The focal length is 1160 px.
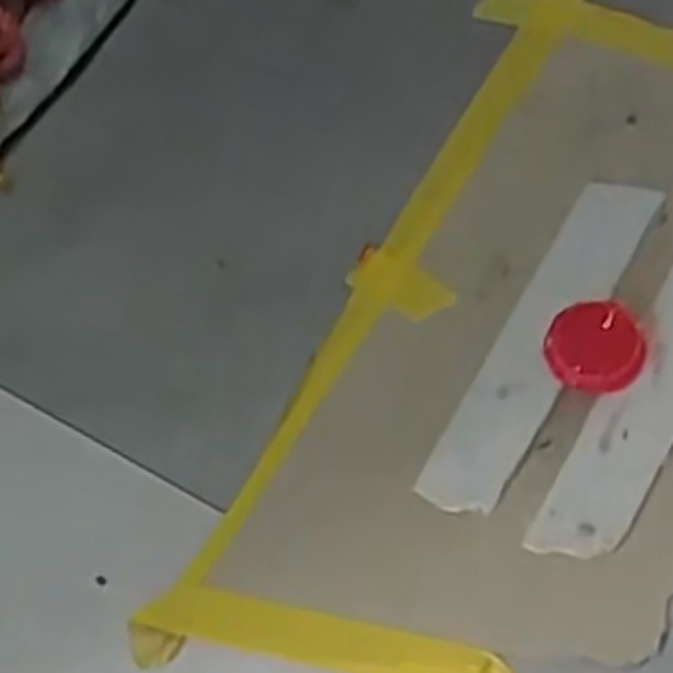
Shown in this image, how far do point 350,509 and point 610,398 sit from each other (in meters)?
0.080

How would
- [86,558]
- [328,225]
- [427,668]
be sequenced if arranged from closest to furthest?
[427,668] → [86,558] → [328,225]

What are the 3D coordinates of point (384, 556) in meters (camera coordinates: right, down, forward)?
(0.013, 0.061, 0.319)

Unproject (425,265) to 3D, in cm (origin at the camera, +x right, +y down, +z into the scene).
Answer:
(2.7, -2.2, 35.5)

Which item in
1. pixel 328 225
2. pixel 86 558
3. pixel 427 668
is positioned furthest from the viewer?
pixel 328 225

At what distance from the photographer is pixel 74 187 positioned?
0.393 meters

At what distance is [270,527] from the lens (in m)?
0.330

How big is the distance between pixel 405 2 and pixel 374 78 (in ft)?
0.097

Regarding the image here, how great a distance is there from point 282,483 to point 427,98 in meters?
0.143

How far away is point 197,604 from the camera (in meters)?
0.322

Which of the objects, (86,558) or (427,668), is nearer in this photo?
(427,668)

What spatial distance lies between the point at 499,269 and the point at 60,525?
0.152 metres

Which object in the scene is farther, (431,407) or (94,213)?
(94,213)

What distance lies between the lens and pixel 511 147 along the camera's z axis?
363 mm

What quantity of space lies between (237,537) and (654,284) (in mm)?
143

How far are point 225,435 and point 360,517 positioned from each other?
0.167ft

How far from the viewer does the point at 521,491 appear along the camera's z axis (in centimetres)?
31.9

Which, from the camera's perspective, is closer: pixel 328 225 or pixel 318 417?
pixel 318 417

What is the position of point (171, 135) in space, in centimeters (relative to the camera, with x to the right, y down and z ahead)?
(-5.5, -6.7, 39.8)

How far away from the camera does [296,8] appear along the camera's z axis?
41.1 cm

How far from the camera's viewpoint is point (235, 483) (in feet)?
1.117

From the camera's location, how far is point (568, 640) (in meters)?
0.298

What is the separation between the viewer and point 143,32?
0.416 m
